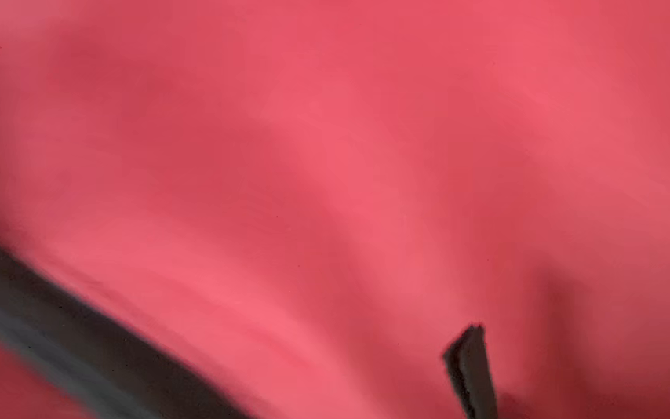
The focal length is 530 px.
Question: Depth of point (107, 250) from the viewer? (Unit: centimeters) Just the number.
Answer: 13

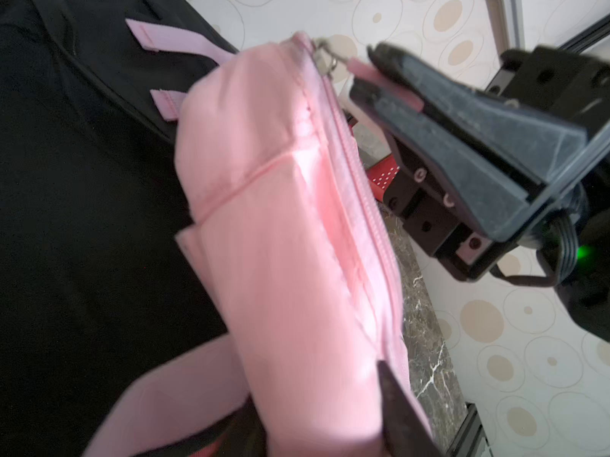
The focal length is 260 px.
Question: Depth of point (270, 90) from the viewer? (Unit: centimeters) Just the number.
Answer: 8

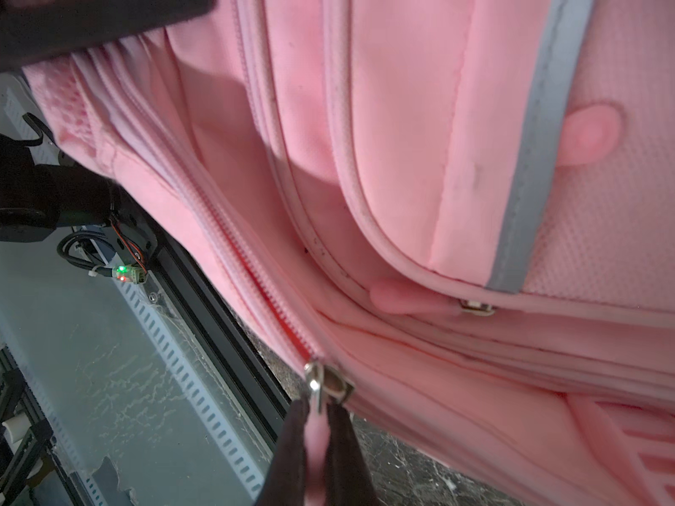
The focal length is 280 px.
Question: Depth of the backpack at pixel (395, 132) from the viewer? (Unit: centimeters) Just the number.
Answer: 9

